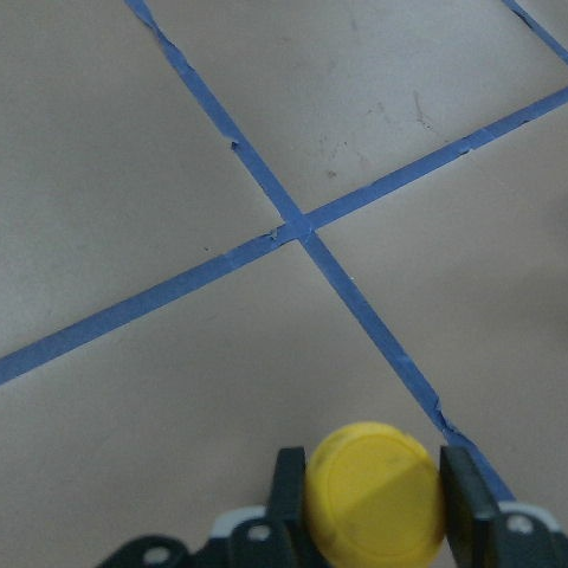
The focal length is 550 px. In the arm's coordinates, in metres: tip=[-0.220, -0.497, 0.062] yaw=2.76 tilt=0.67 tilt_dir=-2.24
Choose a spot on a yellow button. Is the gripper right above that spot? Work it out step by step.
Yellow button: at (374, 505)
Where the gripper would land: (371, 482)
Gap right in the image ≈ -0.005 m
Gap up in the image ≈ -0.009 m
Image right, in the arm's axes = (cos(yaw), sin(yaw)) = (cos(2.76), sin(2.76)) = (-0.928, 0.372)
Image up, in the arm's axes = (-sin(yaw), cos(yaw)) = (-0.372, -0.928)
Move = gap right × image right + gap up × image up = -0.005 × (-0.928, 0.372) + (-0.009) × (-0.372, -0.928) = (0.008, 0.006) m
Target = tip + move = (-0.220, -0.497) + (0.008, 0.006) = (-0.212, -0.491) m
Distance to move = √(0.008² + 0.006²) = 0.010 m
Lined up (within 0.02 m)? 0.010 < 0.02, so yes
